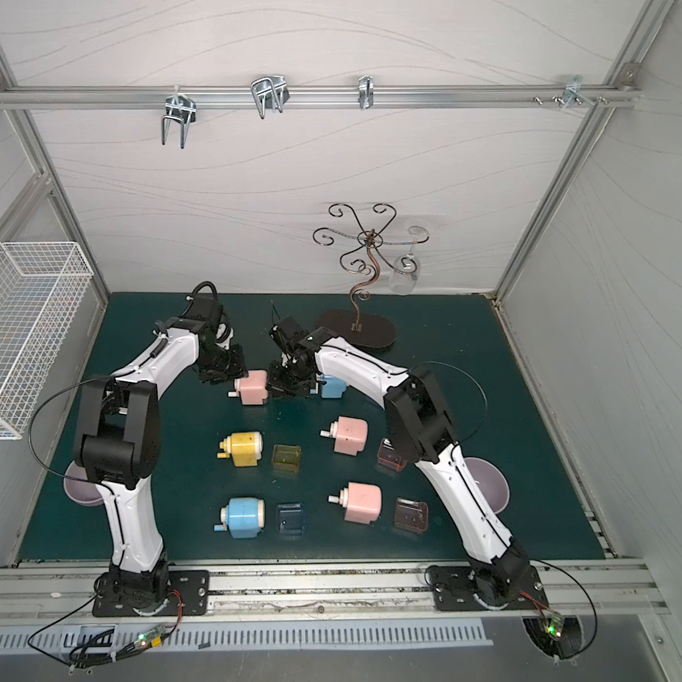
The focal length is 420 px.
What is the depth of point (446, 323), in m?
1.175
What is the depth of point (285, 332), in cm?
85.4
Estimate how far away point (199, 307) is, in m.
0.811
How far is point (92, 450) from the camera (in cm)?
52.7
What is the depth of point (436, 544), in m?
0.810
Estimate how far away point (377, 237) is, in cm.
91.9
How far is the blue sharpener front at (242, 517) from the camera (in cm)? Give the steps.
Edges: (220, 517), (265, 517)
Physical size ≈ 8.4 cm
Size in the image = 265 - 220 = 45 px
Distance from the camera = focal length * physical size / size in the image = 420 * 8.4 / 45 = 78.4 cm
